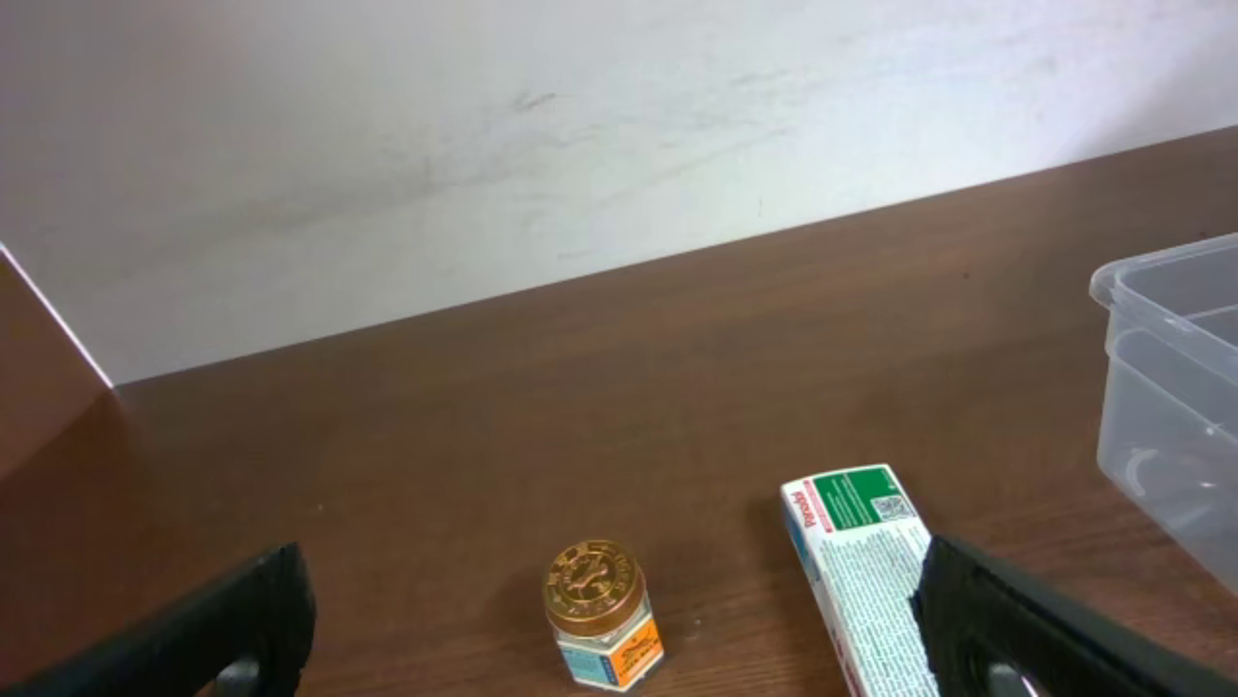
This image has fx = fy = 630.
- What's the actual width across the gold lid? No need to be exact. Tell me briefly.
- 4 centimetres
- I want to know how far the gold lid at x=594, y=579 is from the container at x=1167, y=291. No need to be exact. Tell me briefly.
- It comes to 26 centimetres.
